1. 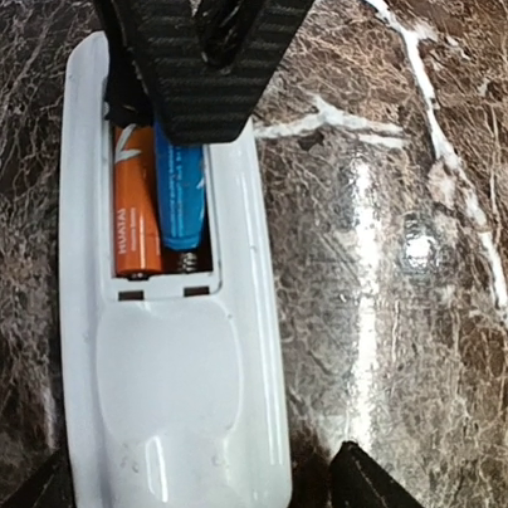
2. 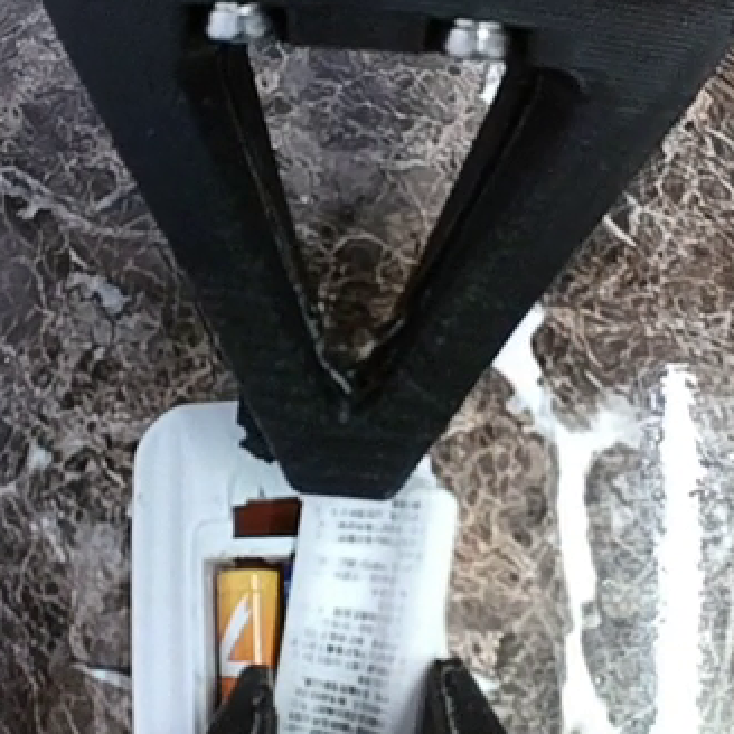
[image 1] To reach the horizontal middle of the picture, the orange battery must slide right.
